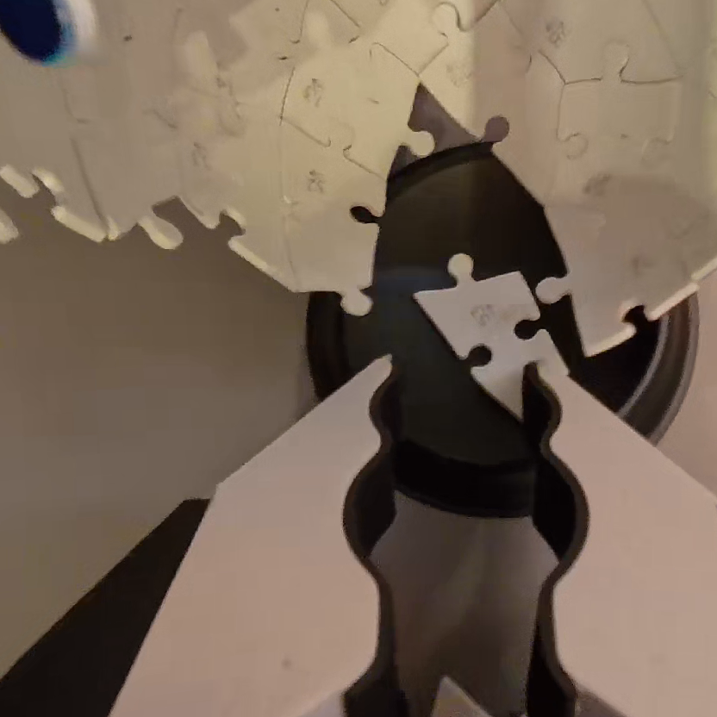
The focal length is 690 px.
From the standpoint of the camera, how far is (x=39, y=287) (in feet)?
0.627

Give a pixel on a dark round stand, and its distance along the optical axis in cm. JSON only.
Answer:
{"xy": [497, 414], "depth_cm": 14.6}

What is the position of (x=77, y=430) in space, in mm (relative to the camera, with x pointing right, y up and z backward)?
(-65, -19, -178)

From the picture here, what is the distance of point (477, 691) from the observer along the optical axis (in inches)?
5.57

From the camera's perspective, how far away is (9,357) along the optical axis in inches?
7.38

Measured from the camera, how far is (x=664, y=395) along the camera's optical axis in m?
0.139

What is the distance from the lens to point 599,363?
0.144 metres

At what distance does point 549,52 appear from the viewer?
0.418ft

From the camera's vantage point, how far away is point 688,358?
14.2 centimetres

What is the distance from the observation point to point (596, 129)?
12.7 centimetres

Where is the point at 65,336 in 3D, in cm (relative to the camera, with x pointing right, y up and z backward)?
(-6.9, 0.3, -18.6)
